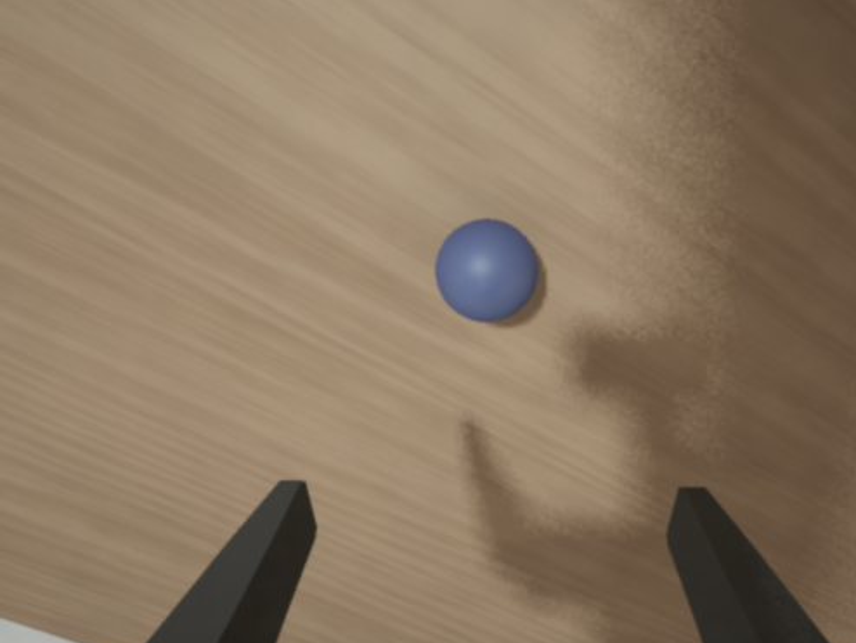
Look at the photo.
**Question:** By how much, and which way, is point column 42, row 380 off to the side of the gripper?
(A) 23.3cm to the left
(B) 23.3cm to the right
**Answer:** A

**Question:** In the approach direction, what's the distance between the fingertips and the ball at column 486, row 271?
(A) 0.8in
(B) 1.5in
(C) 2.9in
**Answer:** C

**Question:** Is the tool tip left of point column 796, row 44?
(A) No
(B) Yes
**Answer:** B

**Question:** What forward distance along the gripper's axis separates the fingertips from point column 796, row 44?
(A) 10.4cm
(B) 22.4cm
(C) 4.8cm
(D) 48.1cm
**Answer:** A

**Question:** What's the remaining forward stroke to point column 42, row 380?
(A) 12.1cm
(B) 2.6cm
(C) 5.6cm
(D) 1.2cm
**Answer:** A

